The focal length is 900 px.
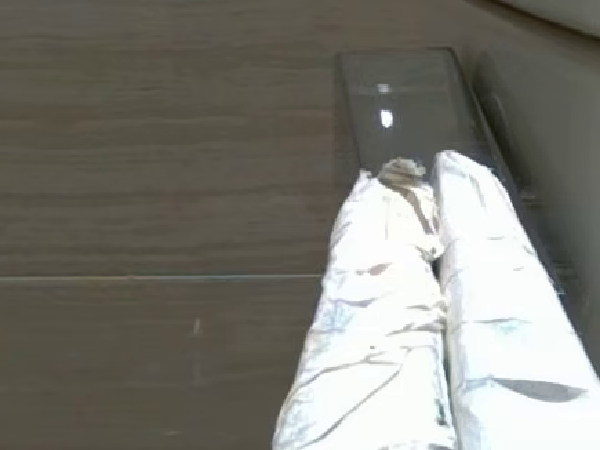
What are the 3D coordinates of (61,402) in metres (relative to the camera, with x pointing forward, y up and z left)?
(0.408, -0.080, 0.108)

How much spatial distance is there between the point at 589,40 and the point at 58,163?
0.916 ft

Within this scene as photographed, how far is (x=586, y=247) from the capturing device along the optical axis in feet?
0.43

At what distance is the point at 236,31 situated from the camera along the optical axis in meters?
0.35

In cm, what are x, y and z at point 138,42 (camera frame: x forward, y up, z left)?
(35.6, 7.2, 6.3)

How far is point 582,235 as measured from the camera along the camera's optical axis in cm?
13.4

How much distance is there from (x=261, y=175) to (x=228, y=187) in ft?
0.05

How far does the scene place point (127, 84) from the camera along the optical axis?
0.36m

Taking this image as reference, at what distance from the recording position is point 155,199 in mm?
378

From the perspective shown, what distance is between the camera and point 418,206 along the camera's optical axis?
5.23 inches

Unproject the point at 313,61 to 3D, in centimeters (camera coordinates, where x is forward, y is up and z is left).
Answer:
(36.1, 6.5, -0.6)

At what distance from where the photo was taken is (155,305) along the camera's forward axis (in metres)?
0.39

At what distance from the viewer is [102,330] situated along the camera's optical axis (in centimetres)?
39.7

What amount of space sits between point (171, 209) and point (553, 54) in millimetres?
256

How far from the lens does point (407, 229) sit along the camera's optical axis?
126 mm

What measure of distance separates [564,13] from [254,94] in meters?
0.24
